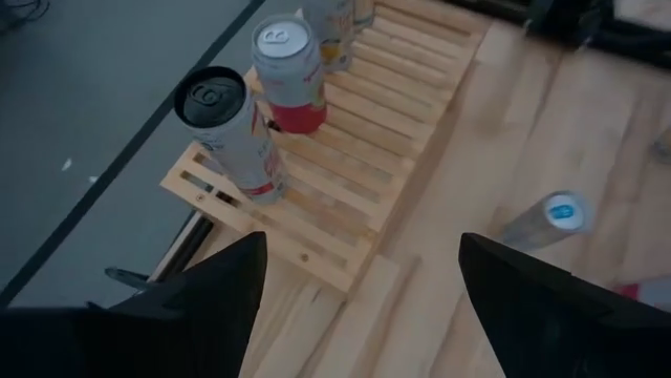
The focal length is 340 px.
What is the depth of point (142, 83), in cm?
177.3
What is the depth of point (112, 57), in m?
1.86
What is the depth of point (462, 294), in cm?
48.8
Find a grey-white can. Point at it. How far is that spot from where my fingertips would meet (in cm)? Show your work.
Where the fingertips would meet: pixel (369, 251), depth ≈ 11.0 cm
Grey-white can: pixel (558, 218), depth ≈ 38.7 cm
Forward = object depth - fingertip depth = 38.7 - 11.0 = 27.7 cm
Right of the fingertips ≈ 24.4 cm
Down from the fingertips ≈ 1.1 cm
Total distance = √(forward² + right² + down²) = √(27.7² + 24.4² + 1.1²) = 36.9 cm
